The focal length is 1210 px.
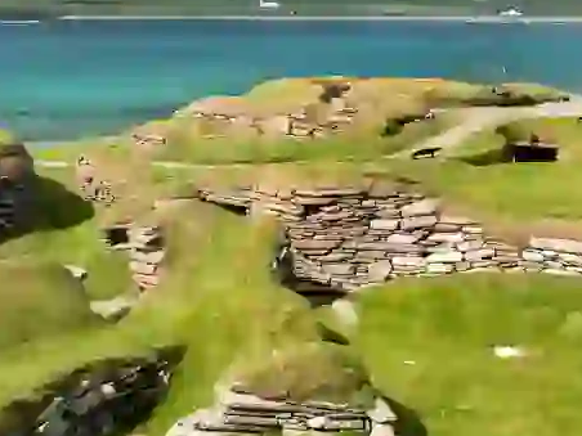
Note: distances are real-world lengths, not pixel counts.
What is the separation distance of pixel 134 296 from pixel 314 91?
774 inches

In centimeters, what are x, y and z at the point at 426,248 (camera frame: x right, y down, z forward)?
(283, 64, 2503)

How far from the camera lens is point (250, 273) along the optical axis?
73.6ft

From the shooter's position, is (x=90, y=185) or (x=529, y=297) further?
(x=90, y=185)

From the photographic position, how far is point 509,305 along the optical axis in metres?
22.4

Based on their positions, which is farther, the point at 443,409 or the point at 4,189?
the point at 4,189

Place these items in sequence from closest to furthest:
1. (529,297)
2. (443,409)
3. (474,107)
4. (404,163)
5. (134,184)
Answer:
(443,409) → (529,297) → (404,163) → (134,184) → (474,107)

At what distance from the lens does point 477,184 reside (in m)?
26.4

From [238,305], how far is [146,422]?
2721 mm

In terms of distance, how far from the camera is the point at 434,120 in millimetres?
39985

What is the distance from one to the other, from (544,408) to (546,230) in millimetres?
5821

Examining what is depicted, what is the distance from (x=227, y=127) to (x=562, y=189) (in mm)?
16724

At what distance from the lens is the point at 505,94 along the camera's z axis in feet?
160

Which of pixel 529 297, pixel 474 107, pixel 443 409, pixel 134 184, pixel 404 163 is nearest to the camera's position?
pixel 443 409

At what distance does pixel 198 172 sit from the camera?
30.0 meters

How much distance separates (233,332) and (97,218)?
12817 millimetres

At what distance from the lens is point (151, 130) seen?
1636 inches

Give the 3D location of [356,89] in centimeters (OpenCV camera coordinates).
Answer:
(237, -468, 4375)

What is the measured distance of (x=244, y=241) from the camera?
24.1 meters

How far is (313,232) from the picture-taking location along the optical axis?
25436 mm

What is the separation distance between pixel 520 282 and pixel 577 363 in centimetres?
284

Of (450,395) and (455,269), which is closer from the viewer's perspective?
(450,395)

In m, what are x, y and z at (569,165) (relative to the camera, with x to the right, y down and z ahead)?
(6.73, -1.27, 28.92)
